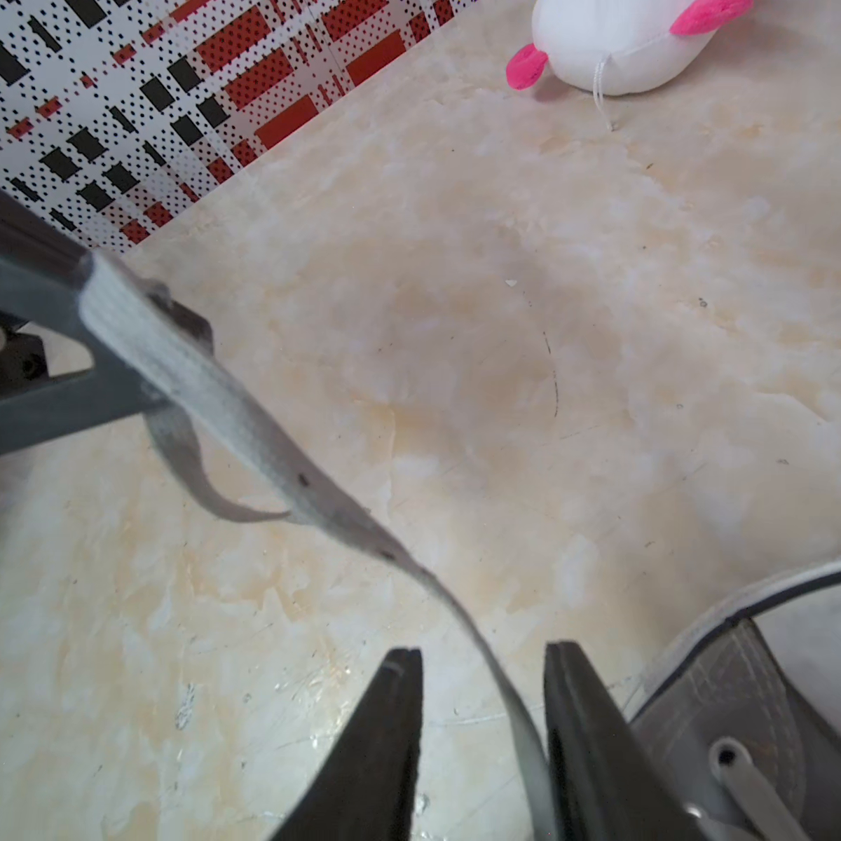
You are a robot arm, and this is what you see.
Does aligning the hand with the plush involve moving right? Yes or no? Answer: yes
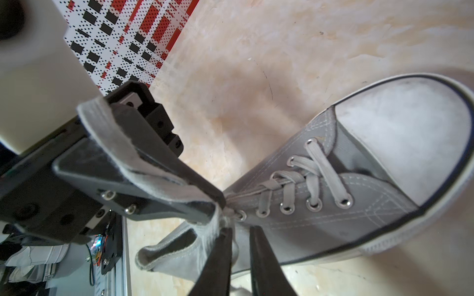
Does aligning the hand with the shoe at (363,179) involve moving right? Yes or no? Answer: yes
